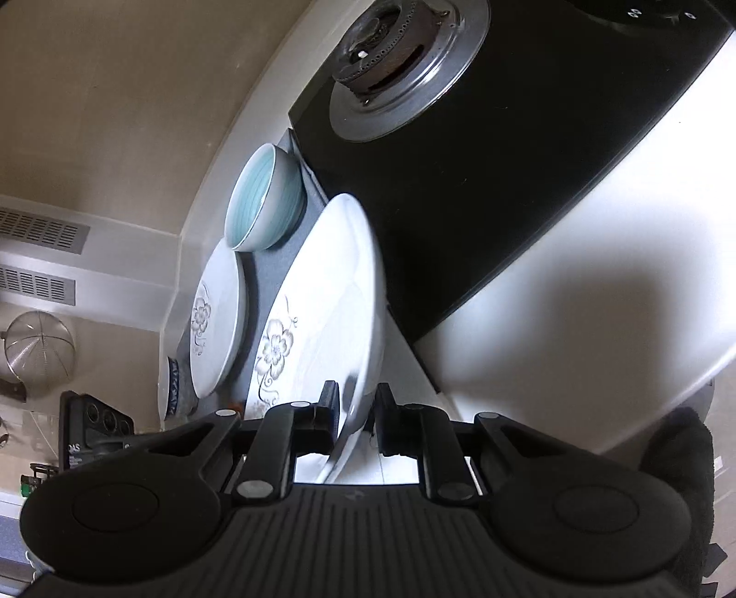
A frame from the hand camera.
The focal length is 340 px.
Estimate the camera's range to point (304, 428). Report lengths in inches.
3.7 inches
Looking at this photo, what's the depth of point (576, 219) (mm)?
136 millimeters
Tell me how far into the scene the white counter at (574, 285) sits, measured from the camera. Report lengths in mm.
136 millimeters
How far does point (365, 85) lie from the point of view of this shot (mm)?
251 millimeters
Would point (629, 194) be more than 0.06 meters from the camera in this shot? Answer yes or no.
yes
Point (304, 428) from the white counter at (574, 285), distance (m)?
0.132 meters
